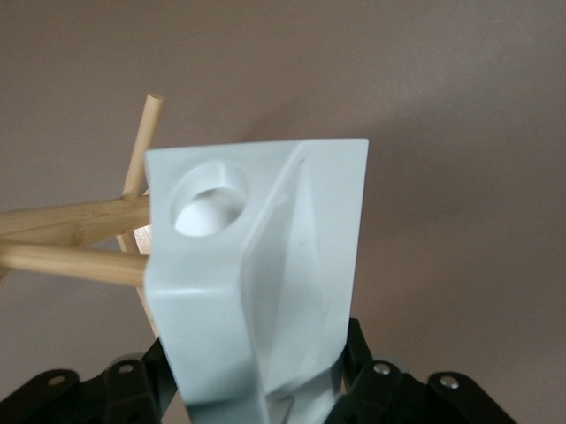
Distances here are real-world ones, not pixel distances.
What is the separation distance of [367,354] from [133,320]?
342mm

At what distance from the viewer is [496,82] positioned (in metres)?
0.357

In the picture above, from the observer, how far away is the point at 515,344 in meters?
0.388

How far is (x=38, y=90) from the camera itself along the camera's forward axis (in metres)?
0.363

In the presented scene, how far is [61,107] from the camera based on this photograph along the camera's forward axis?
365 millimetres

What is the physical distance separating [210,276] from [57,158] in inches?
14.89

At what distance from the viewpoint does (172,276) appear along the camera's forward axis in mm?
82

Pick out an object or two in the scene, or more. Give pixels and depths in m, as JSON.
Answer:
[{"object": "cup", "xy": [265, 274], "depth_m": 0.103}]

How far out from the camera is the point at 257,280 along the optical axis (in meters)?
0.097

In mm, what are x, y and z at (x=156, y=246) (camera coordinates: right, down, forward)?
(-33, 8, 88)

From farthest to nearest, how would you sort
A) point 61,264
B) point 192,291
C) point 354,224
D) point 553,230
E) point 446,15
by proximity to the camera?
point 553,230, point 446,15, point 354,224, point 61,264, point 192,291

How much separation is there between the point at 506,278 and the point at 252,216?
1.277 ft

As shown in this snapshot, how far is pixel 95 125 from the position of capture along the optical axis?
14.43 inches

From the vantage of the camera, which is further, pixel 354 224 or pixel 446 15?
pixel 446 15

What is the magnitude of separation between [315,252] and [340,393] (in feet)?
0.224

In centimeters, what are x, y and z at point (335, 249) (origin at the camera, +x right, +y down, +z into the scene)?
(1.8, 1.2, 12.7)

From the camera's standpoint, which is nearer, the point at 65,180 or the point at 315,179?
the point at 315,179

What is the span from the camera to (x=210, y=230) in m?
0.101
